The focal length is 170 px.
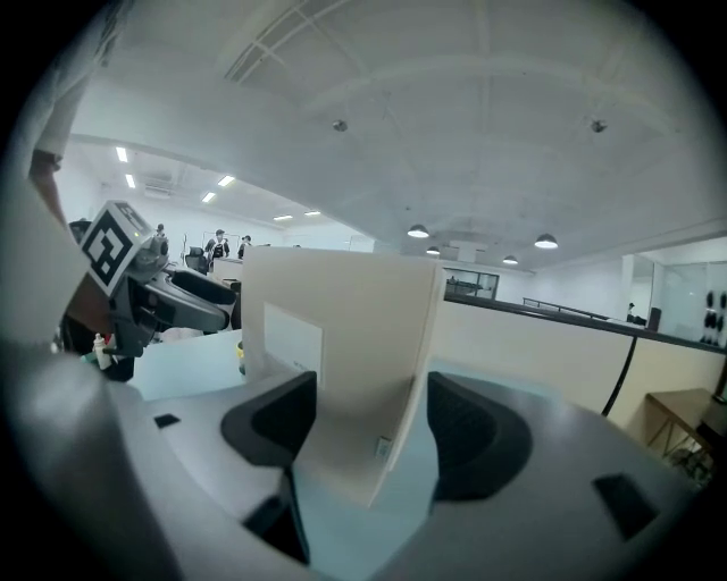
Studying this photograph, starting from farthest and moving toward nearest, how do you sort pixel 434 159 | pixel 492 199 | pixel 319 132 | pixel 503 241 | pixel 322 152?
pixel 503 241 → pixel 492 199 → pixel 434 159 → pixel 322 152 → pixel 319 132

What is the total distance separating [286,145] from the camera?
82.67 inches

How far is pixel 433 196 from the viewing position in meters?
4.311

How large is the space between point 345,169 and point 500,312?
12.551 ft

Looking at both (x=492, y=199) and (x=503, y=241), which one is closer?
(x=492, y=199)

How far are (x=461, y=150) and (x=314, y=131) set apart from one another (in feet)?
8.886

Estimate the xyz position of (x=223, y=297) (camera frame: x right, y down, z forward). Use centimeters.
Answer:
(-22.5, 1.8, 21.4)

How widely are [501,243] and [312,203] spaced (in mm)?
6690

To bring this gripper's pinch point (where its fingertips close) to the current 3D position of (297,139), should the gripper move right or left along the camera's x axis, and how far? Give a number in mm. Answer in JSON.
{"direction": "left", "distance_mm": 1192}

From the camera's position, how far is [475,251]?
570.1 centimetres

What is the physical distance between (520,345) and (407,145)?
12.001ft

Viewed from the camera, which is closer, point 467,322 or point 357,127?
point 467,322

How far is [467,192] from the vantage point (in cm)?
372.9

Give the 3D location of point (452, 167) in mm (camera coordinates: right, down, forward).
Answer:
(1776, -2569, 3026)

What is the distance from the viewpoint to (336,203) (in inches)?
138.64

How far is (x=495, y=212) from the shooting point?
4.189m

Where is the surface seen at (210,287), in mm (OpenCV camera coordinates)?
(-236, 2, 199)

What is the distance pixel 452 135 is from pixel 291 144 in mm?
2719

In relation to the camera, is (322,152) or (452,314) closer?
(452,314)

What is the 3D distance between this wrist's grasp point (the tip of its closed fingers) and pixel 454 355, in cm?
66.3

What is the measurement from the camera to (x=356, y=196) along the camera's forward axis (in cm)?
383.9

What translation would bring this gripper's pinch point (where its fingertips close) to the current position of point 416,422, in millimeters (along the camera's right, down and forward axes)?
(110, 252, 208)

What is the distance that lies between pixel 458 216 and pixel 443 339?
570.9cm

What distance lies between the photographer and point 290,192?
259.2 cm

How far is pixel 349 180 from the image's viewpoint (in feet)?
11.244

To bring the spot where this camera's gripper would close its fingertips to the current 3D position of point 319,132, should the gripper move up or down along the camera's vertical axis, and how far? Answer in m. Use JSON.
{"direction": "up", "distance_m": 2.768}

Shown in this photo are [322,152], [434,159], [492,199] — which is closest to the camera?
[322,152]
